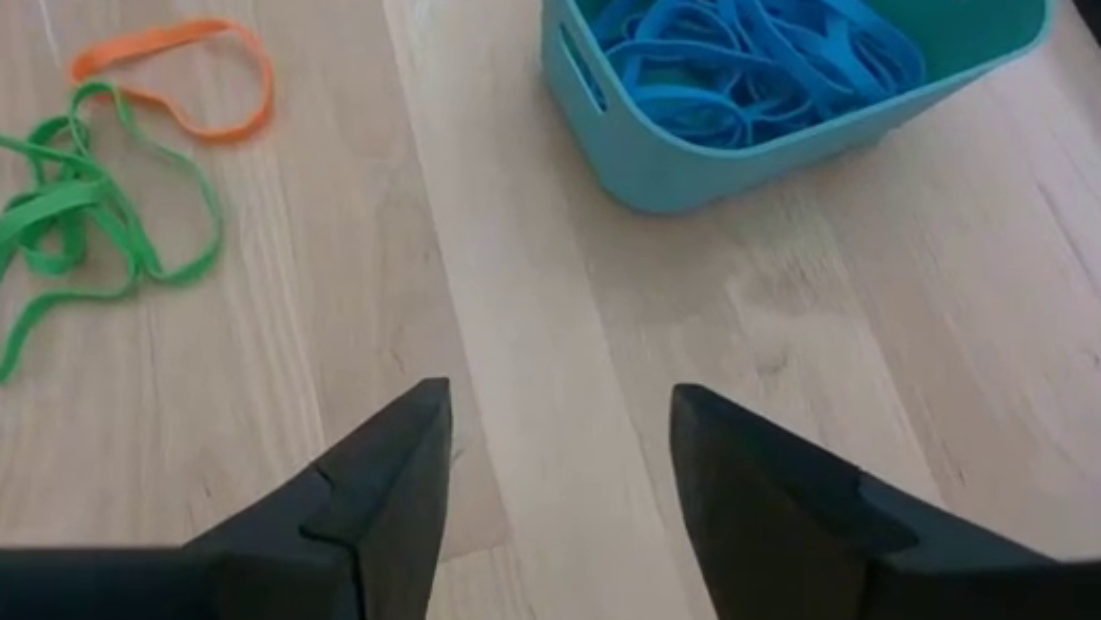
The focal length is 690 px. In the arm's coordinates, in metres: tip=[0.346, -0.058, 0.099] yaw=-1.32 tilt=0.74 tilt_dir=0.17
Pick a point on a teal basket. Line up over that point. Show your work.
Teal basket: at (975, 28)
Where the gripper would land: (512, 482)
Offset right in the image: about 0.158 m
Offset up in the image: about 0.149 m
Image right, in the arm's axes = (cos(yaw), sin(yaw)) = (cos(-1.32), sin(-1.32)) = (0.248, -0.969)
Image up, in the arm's axes = (-sin(yaw), cos(yaw)) = (0.969, 0.248)
Move = offset right * image right + offset up * image up = 0.158 * (0.248, -0.969) + 0.149 * (0.969, 0.248) = (0.184, -0.116) m
New position = tip + move = (0.346, -0.058) + (0.184, -0.116) = (0.530, -0.174) m
Length of the move = sqrt(0.184^2 + (-0.116)^2) = 0.218 m
Lined up before the move (within 0.02 m)? 0.218 >= 0.02, so no
